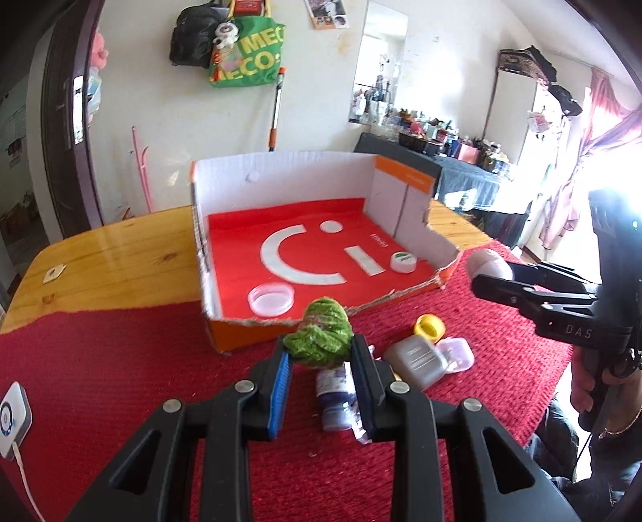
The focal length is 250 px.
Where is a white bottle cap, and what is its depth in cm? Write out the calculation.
Position in the image: (402, 262)
Edge pixels: (390, 262), (417, 262)
Apparent size = 417 - 390 = 27 px
True size ≈ 3.4 cm
Depth = focal length · true size / apparent size = 250 · 3.4 / 27 = 31.5 cm
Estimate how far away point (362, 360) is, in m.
0.10
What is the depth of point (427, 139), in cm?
115.2
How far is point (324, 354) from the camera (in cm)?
10.8
